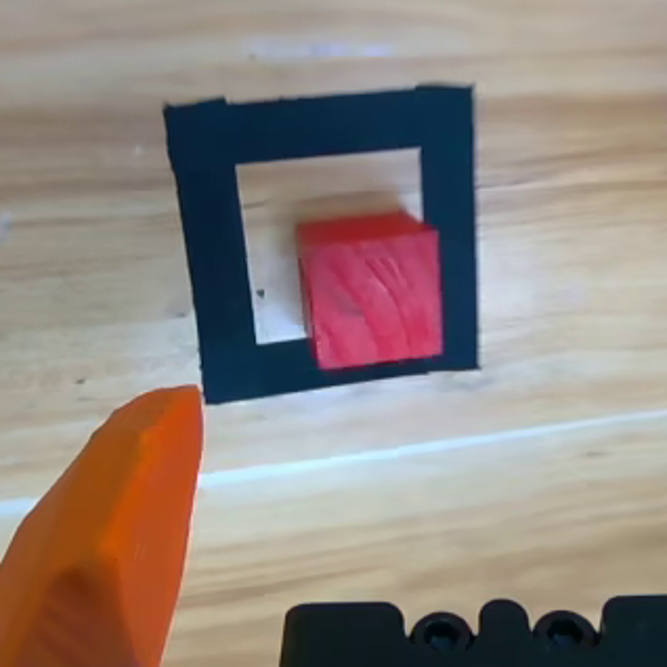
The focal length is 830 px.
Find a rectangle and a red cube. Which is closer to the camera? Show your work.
Rectangle: at (204, 256), depth ≈ 28.0 cm
Red cube: at (372, 292), depth ≈ 25.3 cm
Comparison: 25.3 < 28.0
Closer: red cube
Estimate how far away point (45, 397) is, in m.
0.28
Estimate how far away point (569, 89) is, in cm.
28.5
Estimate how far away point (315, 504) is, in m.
0.32
